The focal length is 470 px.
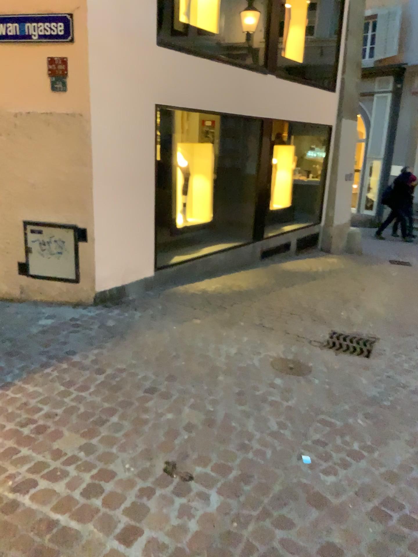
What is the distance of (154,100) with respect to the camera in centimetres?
442

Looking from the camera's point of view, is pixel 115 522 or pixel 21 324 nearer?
pixel 115 522

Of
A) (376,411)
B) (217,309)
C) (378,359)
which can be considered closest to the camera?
(376,411)

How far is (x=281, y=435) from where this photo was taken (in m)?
2.45

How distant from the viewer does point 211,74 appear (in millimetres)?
4941

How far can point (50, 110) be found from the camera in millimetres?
3996

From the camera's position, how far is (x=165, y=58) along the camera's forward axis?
447 centimetres

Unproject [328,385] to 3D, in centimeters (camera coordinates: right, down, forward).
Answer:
(80, 74, 308)

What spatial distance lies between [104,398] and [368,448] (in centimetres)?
147

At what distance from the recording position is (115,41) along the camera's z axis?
12.9 ft

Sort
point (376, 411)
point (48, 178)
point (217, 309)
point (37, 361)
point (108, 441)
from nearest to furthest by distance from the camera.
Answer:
point (108, 441) → point (376, 411) → point (37, 361) → point (48, 178) → point (217, 309)

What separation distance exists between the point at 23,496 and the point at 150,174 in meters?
3.23

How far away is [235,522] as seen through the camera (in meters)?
1.83

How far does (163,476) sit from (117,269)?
8.94 feet

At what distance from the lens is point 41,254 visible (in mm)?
4340

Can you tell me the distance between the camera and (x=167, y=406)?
2666mm

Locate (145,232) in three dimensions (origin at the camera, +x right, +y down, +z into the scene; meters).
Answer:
(-0.62, -0.40, 4.67)

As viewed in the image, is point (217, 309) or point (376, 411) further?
point (217, 309)

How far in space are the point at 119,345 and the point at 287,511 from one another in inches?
74.9

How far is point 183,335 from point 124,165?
1675 mm

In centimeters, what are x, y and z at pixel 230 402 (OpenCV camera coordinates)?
(13, 77, 276)

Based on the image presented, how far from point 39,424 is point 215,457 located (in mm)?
937

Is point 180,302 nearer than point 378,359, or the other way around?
point 378,359
